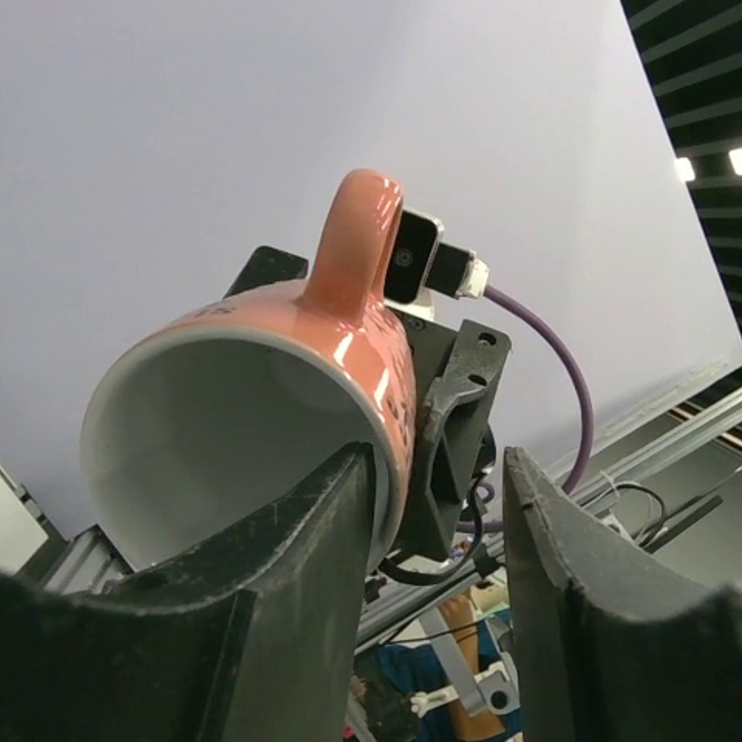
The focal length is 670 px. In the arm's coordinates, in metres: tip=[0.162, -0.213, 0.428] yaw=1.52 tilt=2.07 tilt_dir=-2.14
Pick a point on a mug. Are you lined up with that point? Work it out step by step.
Mug: pixel (269, 379)
Spot straight below the gripper: (415, 468)
Error right in the image ≈ -0.049 m
Error up in the image ≈ 0.037 m
Image right, in the arm's axes = (cos(yaw), sin(yaw)) = (cos(1.52), sin(1.52)) = (0.051, 0.999)
Image up, in the arm's axes = (-sin(yaw), cos(yaw)) = (-0.999, 0.051)
Move = error right × image right + error up × image up = -0.049 × (0.051, 0.999) + 0.037 × (-0.999, 0.051) = (-0.039, -0.047) m
Goal = tip + move = (0.162, -0.213) + (-0.039, -0.047) = (0.123, -0.260) m
Length of the move = √((-0.039)² + (-0.047)²) = 0.061 m
Lined up (within 0.02 m)? 0.061 ≥ 0.02, so no
